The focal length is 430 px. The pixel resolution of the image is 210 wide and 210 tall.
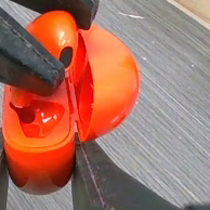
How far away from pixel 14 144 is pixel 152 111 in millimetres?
244

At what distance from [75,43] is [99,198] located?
0.129 ft

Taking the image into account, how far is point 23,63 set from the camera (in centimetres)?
9.3

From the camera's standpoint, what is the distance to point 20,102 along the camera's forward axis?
0.375 feet

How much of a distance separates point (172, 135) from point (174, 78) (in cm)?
6.2

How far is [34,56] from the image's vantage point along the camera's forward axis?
0.094m

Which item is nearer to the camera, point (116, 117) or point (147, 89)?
point (116, 117)

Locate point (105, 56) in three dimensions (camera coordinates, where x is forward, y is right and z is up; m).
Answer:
(0.113, 0.000, 0.013)

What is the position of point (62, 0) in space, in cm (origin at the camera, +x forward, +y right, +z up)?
(10.4, -1.1, 2.6)

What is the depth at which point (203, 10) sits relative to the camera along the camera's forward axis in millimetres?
416

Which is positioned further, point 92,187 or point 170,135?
point 170,135

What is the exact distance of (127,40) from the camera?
15.80 inches

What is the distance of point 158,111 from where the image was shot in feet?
1.144

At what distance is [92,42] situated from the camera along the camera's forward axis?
0.379ft

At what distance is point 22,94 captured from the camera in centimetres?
11.4

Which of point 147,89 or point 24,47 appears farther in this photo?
point 147,89

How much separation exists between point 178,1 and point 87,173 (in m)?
0.360

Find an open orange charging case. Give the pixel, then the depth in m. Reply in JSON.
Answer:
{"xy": [39, 160], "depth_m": 0.112}
